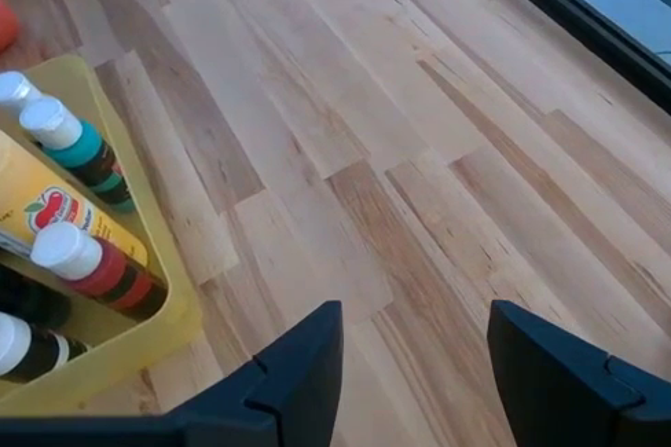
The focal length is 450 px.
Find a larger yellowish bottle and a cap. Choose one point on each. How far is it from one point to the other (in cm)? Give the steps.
Larger yellowish bottle: pixel (0, 191), depth ≈ 21.9 cm
Cap: pixel (66, 251), depth ≈ 23.4 cm
Difference in the image plane ≈ 3.7 cm
Depth difference = 23.4 - 21.9 = 1.5 cm
Straight-line distance = sqrt(difference in the image plane^2 + depth difference^2) = sqrt(3.7^2 + 1.5^2) = 4.0 cm
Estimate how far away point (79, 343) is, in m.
0.296
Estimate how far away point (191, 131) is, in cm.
39.6
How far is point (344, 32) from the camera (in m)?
0.441
